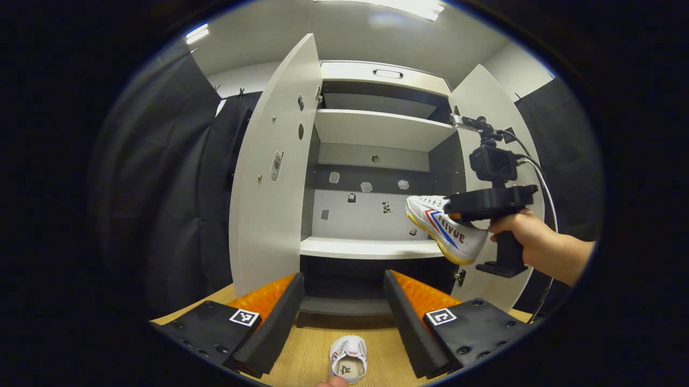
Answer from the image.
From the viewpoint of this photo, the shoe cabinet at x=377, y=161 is 74.9 cm away.
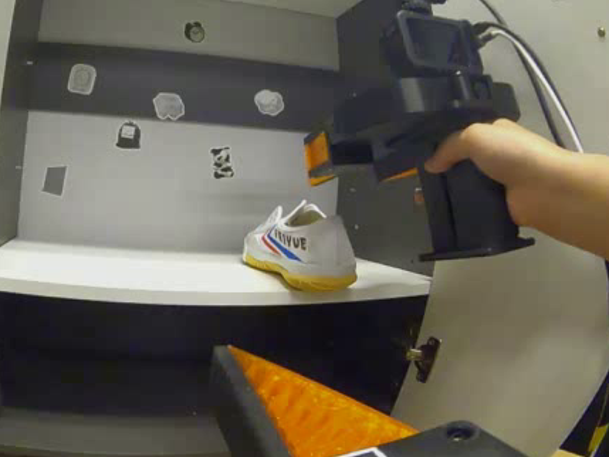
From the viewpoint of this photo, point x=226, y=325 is 72.9 cm away.
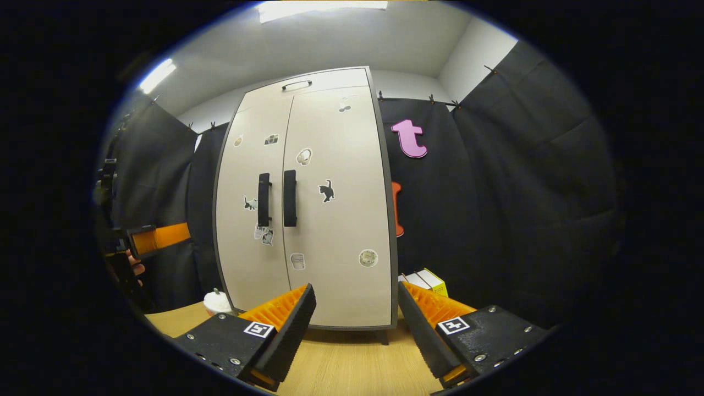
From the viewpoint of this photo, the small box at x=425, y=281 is 42.8 cm away.
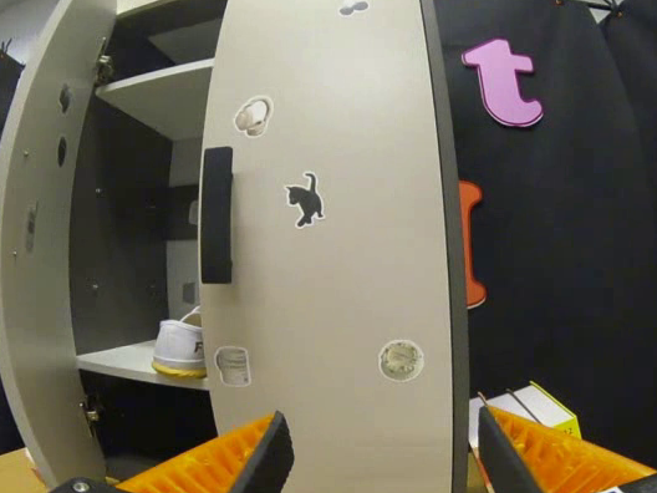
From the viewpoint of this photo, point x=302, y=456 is 37.2 cm away.
